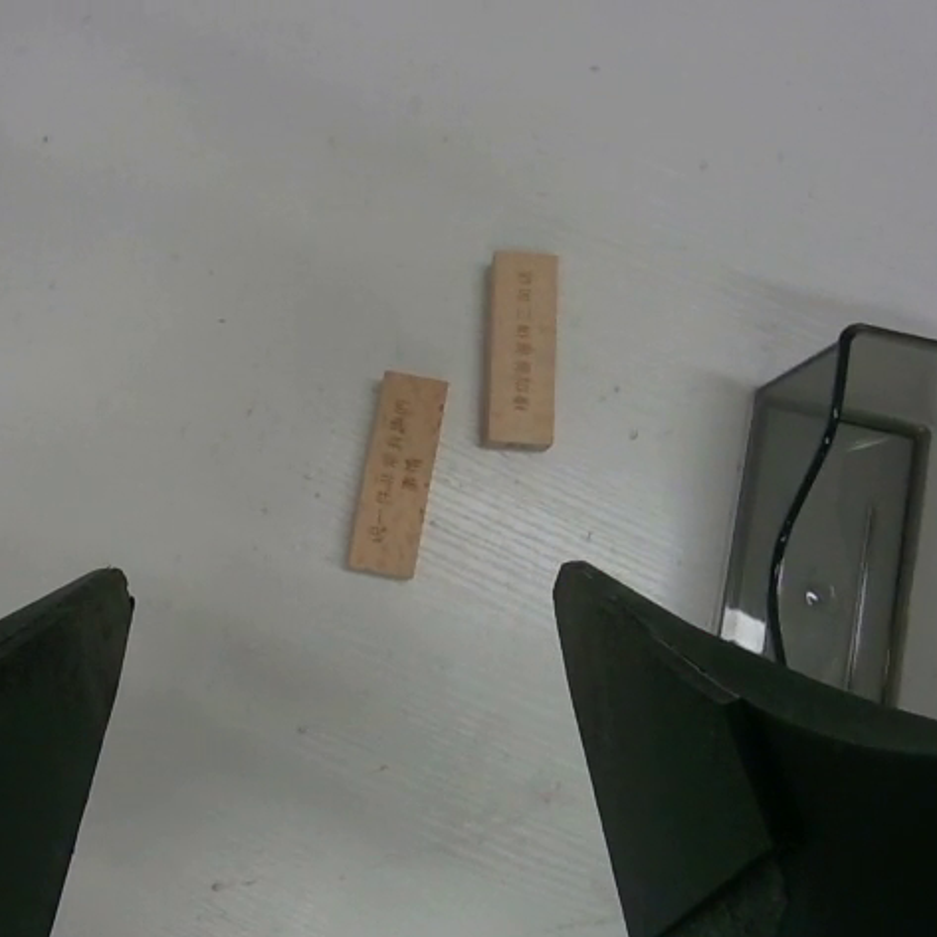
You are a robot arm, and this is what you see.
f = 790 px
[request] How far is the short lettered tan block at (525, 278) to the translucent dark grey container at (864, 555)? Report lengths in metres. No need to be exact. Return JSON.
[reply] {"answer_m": 0.17}
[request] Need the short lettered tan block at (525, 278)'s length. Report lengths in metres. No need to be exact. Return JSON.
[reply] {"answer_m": 0.08}
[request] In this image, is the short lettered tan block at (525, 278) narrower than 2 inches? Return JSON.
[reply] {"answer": true}
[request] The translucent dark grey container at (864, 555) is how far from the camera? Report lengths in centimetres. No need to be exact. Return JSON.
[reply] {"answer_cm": 30}
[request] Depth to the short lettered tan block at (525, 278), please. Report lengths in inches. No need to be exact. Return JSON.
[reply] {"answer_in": 12}
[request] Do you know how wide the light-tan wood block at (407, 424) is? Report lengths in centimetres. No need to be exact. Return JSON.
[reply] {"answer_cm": 2}
